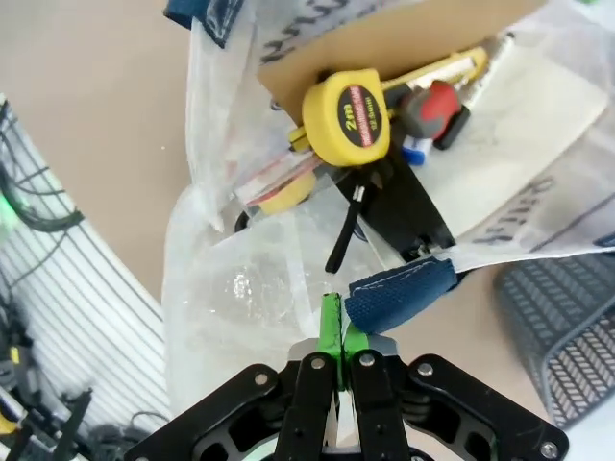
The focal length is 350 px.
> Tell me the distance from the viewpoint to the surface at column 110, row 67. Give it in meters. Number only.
0.264
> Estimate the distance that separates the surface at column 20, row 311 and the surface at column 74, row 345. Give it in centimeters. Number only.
14.3
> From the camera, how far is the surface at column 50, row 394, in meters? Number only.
0.570
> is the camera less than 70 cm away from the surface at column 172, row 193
yep
